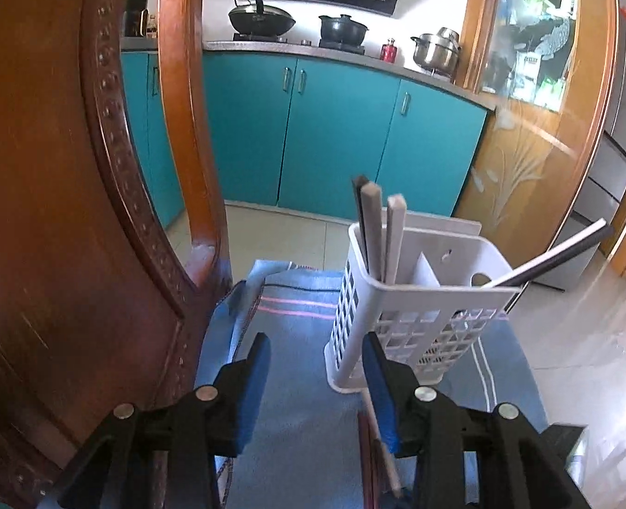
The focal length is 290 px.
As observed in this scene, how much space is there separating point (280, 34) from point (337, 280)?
131.1 cm

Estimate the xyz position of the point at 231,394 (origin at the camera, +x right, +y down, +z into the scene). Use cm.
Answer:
(-2.5, 4.2, 7.7)

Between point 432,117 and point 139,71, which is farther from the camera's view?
point 432,117

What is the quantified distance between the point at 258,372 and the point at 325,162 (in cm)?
118.5

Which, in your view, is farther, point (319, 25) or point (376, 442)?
point (319, 25)

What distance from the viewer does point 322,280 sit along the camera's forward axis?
37.4cm

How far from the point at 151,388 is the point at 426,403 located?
155 millimetres

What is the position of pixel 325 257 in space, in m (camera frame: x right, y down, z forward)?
(0.049, 0.012, 1.160)

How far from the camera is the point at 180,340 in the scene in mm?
186

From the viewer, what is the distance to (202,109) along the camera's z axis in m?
0.212

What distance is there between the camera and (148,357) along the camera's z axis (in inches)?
5.68

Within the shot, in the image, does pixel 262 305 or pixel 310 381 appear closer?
pixel 310 381

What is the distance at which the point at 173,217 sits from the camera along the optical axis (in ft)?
3.663

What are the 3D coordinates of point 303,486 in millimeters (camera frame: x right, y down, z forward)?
(-8, 191, 178)

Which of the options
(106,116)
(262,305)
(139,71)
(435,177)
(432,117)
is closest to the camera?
(106,116)

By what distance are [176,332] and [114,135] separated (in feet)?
0.454

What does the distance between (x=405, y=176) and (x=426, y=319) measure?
112.8 cm

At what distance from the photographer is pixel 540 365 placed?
844 millimetres

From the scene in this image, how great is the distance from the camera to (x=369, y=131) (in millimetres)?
1098

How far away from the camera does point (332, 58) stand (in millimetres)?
915

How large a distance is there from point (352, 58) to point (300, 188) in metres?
0.627

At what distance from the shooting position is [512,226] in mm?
837

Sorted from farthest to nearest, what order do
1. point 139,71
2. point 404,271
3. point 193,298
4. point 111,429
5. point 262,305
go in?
point 139,71
point 262,305
point 404,271
point 193,298
point 111,429
